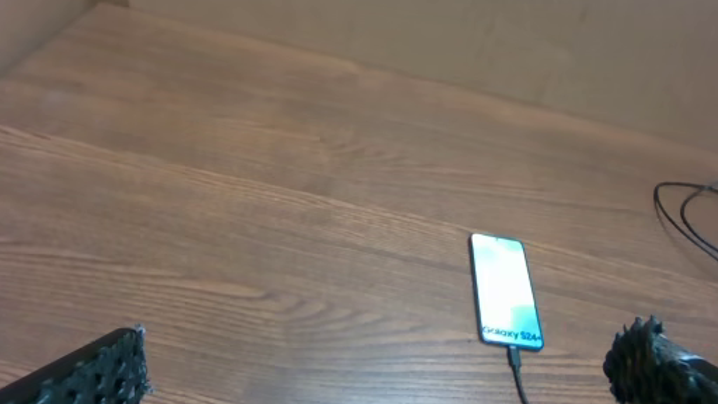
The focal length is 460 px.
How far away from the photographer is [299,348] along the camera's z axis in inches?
18.40

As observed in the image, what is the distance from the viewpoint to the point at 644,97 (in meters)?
0.87

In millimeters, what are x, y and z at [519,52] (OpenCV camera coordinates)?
(298, -277, 834)

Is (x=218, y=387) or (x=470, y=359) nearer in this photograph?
(x=218, y=387)

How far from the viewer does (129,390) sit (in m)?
0.09

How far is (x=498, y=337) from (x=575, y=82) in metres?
0.58

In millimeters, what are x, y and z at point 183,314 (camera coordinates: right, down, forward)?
(-179, 115, 467)

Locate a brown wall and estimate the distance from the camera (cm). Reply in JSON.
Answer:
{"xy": [476, 10], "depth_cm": 79.0}

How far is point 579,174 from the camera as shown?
0.77m

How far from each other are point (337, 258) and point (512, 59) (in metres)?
0.55

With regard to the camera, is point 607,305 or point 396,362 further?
point 607,305

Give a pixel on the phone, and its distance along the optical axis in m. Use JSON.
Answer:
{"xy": [505, 289], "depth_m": 0.562}

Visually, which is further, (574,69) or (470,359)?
(574,69)

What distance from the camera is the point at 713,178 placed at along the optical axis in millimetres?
844

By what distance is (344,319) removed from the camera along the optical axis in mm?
500

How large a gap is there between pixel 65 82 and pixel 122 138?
15.7 centimetres

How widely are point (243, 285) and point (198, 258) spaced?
0.06 metres

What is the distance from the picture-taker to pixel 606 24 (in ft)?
2.57

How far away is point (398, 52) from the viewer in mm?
856
